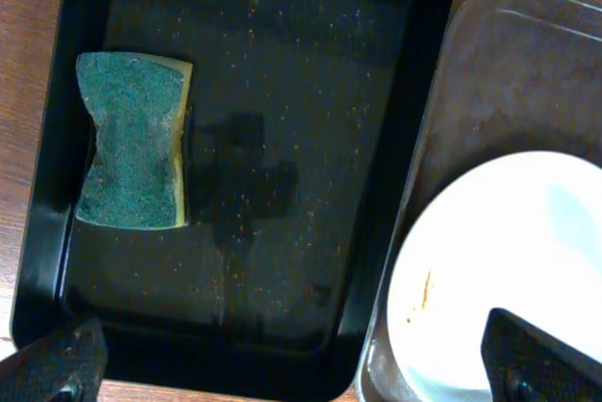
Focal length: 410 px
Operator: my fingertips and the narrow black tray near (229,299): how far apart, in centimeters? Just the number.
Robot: 17.6
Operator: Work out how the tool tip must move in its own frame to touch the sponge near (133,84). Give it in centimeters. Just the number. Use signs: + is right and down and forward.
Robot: (-8.1, -2.8, 13.7)
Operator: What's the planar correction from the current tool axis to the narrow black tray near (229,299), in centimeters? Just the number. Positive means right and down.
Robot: (-4.2, 10.7)
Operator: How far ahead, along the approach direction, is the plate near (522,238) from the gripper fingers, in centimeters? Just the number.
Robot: 17.0
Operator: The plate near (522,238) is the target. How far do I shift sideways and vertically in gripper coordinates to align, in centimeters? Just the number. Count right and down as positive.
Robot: (15.7, 8.4)
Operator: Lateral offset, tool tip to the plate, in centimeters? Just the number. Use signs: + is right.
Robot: 15.7
